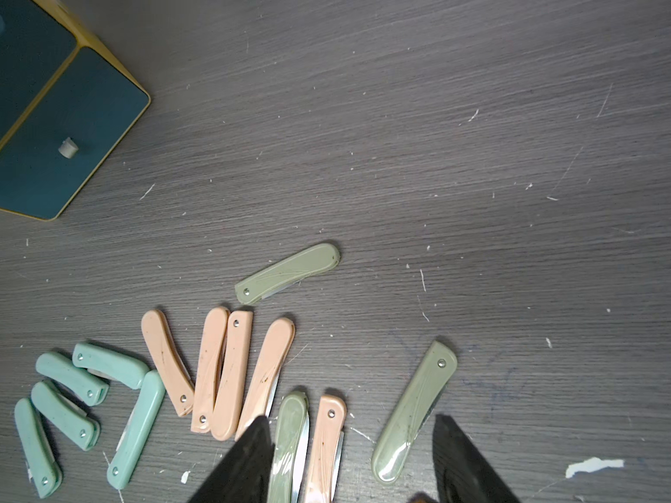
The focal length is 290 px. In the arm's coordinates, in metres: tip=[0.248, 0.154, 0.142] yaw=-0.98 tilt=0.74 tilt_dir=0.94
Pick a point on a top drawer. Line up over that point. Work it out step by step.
Top drawer: pixel (24, 57)
Going straight down, the gripper lands at: (414, 376)
Gap right in the picture ≈ -0.308 m
Gap up in the picture ≈ 0.240 m
Picture right, in the arm's axes = (cos(yaw), sin(yaw)) = (cos(-0.98), sin(-0.98)) = (0.557, -0.830)
Picture up, in the arm's axes = (-sin(yaw), cos(yaw)) = (0.830, 0.557)
Move = gap right × picture right + gap up × picture up = -0.308 × (0.557, -0.830) + 0.240 × (0.830, 0.557) = (0.028, 0.389) m
Goal = tip + move = (0.248, 0.154) + (0.028, 0.389) = (0.276, 0.543) m
Length of the move = √(0.028² + 0.389²) = 0.390 m
Lined up before the move (within 0.02 m)? 0.390 ≥ 0.02, so no
